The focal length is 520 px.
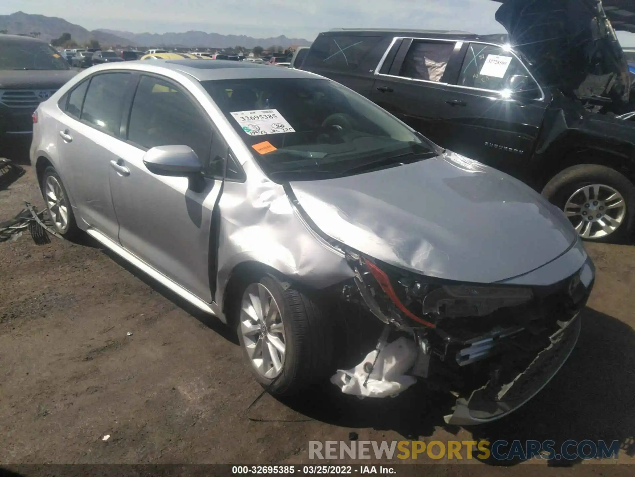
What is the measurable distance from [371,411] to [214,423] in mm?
808

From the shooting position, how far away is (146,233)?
3.38 meters

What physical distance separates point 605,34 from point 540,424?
4.59 m

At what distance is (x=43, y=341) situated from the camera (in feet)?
10.7

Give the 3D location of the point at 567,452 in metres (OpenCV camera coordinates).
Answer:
(1.19, 1.02, 2.46)

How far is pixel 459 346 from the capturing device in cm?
215

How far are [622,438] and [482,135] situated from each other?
335 centimetres

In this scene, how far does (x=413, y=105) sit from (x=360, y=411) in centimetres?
387

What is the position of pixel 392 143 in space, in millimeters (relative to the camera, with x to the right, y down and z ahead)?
(502, -634, 3441)

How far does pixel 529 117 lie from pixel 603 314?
2.12 meters

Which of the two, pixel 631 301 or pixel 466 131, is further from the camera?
pixel 466 131

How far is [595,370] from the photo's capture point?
3.05 meters

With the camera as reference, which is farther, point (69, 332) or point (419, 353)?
point (69, 332)

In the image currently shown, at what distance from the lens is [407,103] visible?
18.7ft

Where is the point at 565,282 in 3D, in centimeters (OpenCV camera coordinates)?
(117, 21, 244)

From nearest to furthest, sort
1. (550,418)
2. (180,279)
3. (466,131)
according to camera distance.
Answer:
(550,418) < (180,279) < (466,131)

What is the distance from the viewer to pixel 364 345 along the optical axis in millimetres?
2369

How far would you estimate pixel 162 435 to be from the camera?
253 cm

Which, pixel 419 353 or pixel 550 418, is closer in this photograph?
pixel 419 353

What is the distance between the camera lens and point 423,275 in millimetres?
2189

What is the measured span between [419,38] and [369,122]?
2.61 metres

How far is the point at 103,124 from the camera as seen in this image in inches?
149

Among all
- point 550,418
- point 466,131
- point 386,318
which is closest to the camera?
point 386,318
